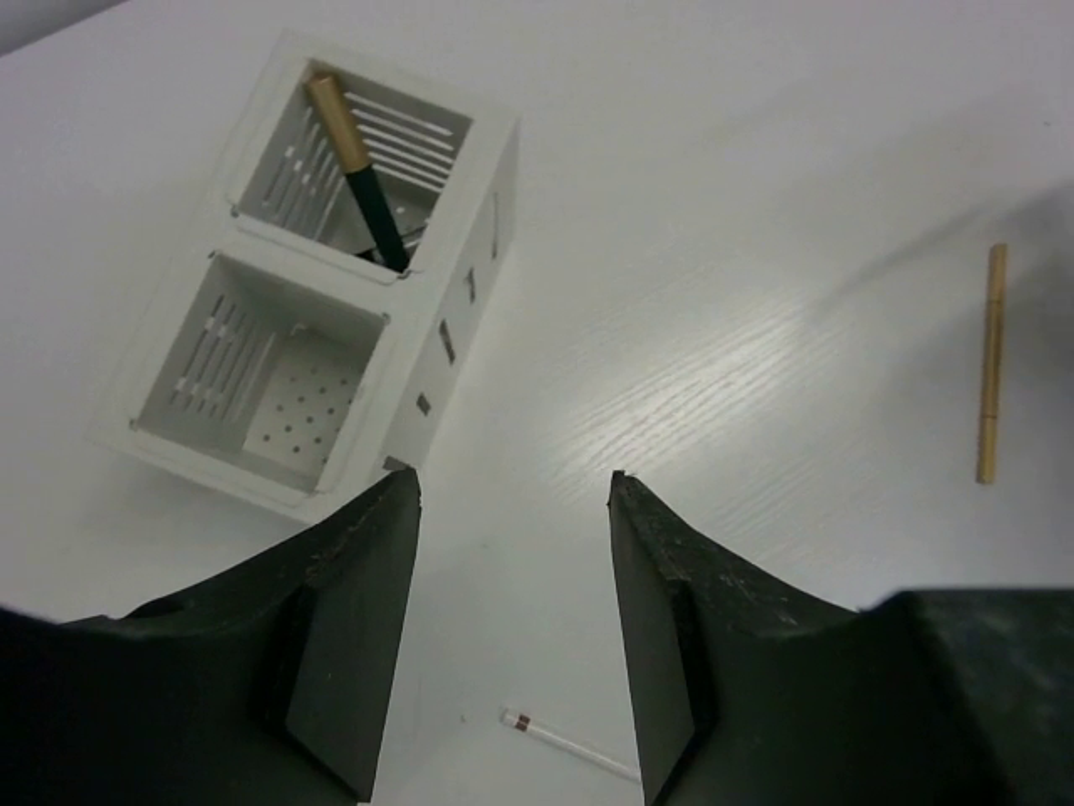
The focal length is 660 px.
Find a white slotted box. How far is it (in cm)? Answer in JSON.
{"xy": [289, 368], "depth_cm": 36.0}
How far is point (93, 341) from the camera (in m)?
0.381
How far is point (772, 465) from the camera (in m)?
0.388
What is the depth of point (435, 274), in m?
0.264
